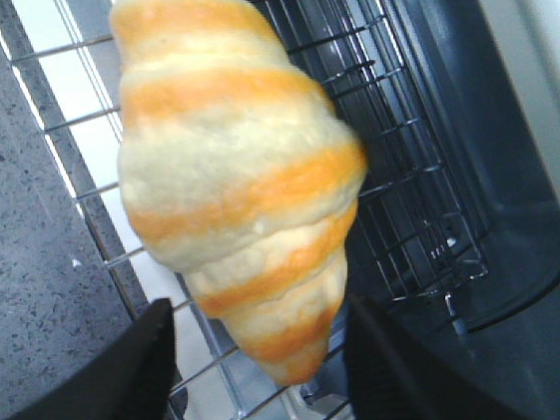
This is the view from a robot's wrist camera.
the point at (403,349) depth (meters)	0.085
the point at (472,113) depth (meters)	0.339
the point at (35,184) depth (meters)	0.216
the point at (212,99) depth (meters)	0.139
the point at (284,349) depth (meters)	0.170
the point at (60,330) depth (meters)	0.217
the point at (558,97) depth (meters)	0.095
